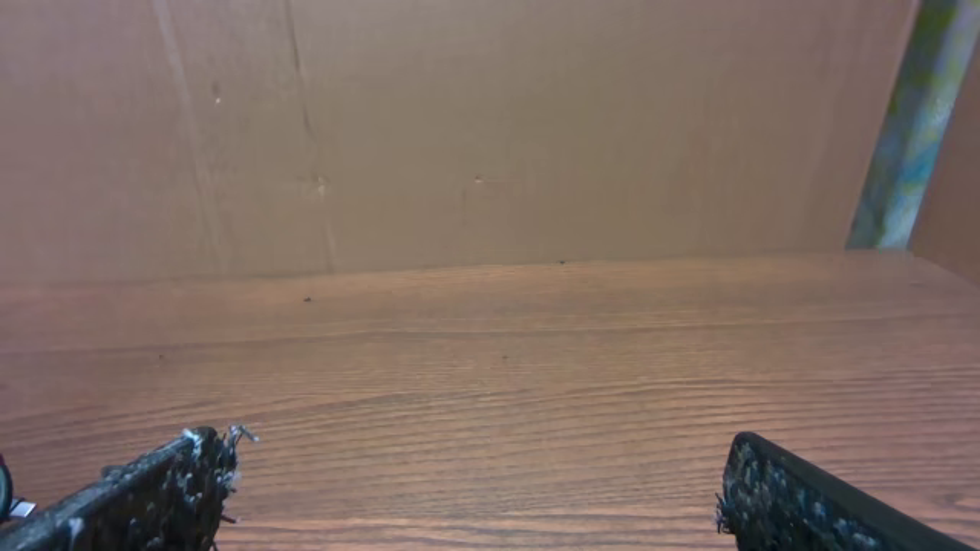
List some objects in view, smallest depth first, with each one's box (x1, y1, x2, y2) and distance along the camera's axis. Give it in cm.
- brown cardboard panel: [910, 51, 980, 285], 57.2 cm
- brown cardboard panel: [292, 0, 916, 271], 57.7 cm
- brown cardboard panel: [165, 0, 331, 274], 58.6 cm
- brown cardboard panel: [0, 0, 217, 282], 60.0 cm

